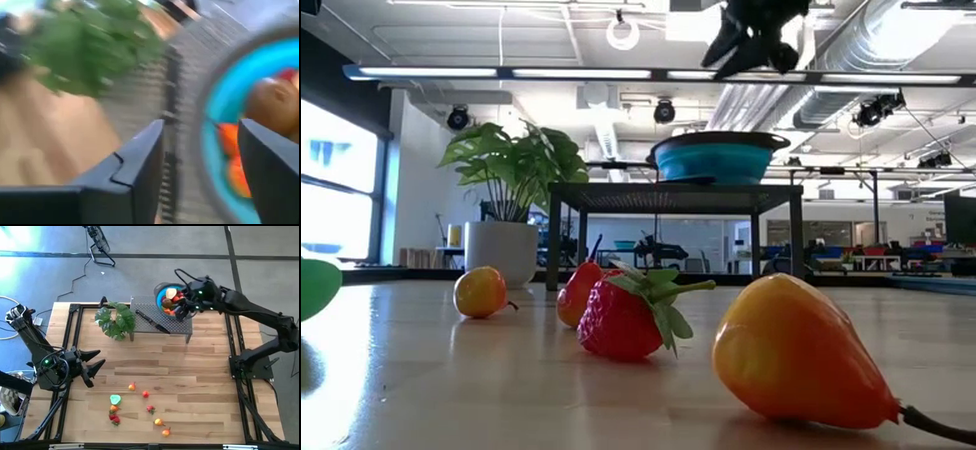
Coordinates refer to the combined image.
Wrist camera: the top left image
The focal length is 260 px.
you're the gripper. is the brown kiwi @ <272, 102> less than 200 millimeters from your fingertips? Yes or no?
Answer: Yes.
